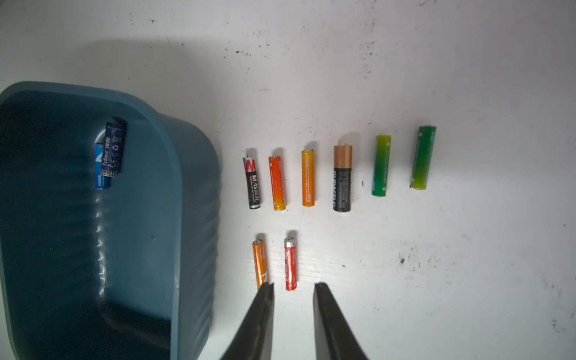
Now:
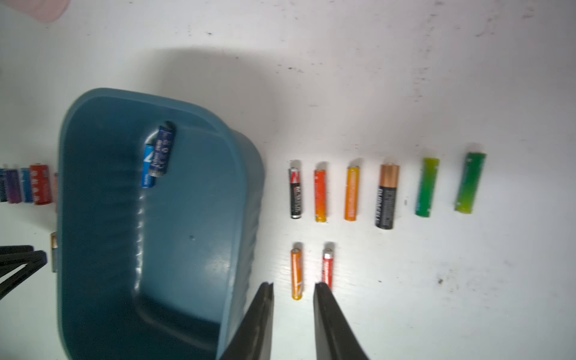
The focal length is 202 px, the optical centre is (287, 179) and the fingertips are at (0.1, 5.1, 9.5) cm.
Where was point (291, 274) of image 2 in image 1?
[255, 267]
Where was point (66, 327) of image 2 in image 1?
[18, 341]
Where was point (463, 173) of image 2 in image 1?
[415, 149]
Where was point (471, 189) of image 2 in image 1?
[423, 164]
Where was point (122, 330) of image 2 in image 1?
[85, 339]
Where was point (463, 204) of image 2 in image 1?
[417, 180]
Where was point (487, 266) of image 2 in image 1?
[446, 241]
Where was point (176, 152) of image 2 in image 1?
[129, 149]
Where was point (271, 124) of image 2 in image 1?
[223, 113]
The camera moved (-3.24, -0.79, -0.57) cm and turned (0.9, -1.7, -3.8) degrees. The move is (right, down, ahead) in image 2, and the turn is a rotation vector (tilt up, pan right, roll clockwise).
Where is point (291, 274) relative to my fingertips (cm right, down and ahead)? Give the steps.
Same point in image 1: (255, 267)
Lens distortion: small
Corrected for the turn = (255, 267) rotated by (-0.9, 1.7, 3.8) degrees = (255, 268)
Disparity in x = 255 - 291 = -36 px
Pixels from centre = 255 - 287 = -32 px
Depth = (focal length · move right - pixels from centre · move ahead) / disparity = (202 · (-3.24) - (-32) · (-0.57)) / (-36) = (-654.48 - 18.24) / (-36) = -672.72 / (-36) = 18.7 cm
Right of the camera ≈ 0.4 cm
Down from the camera ≈ 8.2 cm
Offset = (right, down, depth) - fingertips = (0.4, 8.2, 18.7) - (0.1, 5.1, 9.5) = (0.3, 3.1, 9.2) cm
Between the fingers? no
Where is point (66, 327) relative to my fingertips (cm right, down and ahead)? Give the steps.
Same point in image 1: (18, 341)
Lens distortion: small
Corrected for the turn = (18, 341) rotated by (-0.9, 1.7, 3.8) degrees = (21, 322)
Disparity in x = 21 - 66 = -45 px
Pixels from centre = 21 - 287 = -266 px
Depth = (focal length · move right - pixels from centre · move ahead) / disparity = (202 · (-3.24) - (-266) · (-0.57)) / (-45) = (-654.48 - 151.62) / (-45) = -806.1 / (-45) = 17.9 cm
Right of the camera ≈ -19.7 cm
Down from the camera ≈ 12.2 cm
Offset = (right, down, depth) - fingertips = (-19.7, 12.2, 17.9) - (0.1, 5.1, 9.5) = (-19.8, 7.1, 8.4) cm
Between the fingers? no
